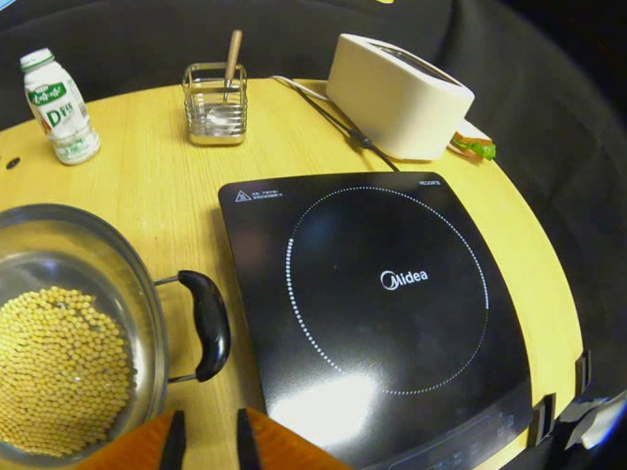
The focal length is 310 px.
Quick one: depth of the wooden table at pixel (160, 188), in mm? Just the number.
311
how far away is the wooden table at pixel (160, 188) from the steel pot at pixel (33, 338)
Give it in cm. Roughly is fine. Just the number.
23
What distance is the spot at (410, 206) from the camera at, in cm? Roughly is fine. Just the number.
30
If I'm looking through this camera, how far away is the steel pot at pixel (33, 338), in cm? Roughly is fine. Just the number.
16
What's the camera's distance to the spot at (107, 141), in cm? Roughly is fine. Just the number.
35
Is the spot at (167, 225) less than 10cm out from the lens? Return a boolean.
False
